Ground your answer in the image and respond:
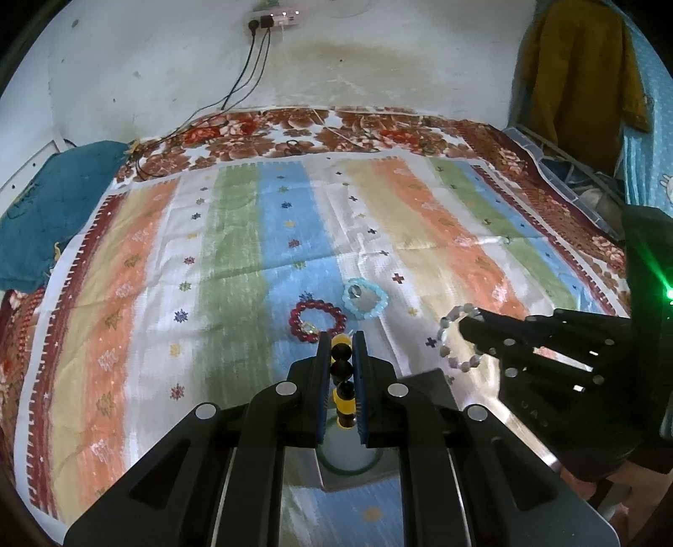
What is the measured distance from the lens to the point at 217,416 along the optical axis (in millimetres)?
61

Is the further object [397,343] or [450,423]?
[397,343]

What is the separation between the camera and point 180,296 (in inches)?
13.23

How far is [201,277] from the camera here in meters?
0.366

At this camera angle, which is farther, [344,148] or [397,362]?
[344,148]

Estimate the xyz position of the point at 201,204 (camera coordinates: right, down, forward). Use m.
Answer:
(-0.300, -0.157, 0.484)

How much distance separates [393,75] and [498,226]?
2.342ft

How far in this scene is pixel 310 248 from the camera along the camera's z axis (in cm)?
42.6

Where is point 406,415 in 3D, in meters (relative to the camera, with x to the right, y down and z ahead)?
(0.019, 0.040, 0.065)

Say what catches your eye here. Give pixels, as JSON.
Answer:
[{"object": "pale bracelet", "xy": [456, 336]}]

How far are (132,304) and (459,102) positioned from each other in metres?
1.324

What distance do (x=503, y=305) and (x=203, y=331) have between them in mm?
472

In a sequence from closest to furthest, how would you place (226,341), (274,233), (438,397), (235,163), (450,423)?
(450,423), (438,397), (226,341), (274,233), (235,163)

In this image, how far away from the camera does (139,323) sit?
11.45 inches

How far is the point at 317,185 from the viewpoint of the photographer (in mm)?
560

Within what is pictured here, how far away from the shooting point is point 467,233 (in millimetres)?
505

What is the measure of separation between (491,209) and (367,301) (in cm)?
49.4

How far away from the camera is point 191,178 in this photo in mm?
562
